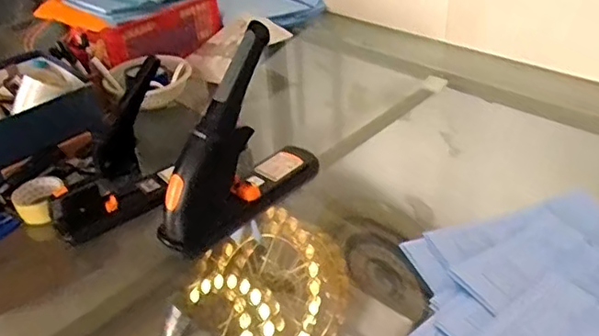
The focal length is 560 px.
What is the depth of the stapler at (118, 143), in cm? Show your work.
Opposite edges: (159, 59), (57, 230)
Real span: about 33.9 cm
Apparent span = sqrt((159 - 57)^2 + (230 - 59)^2) = 199 px
Distance from the camera = focal length * real span / apparent span = 560 * 33.9 / 199 = 95.4 cm
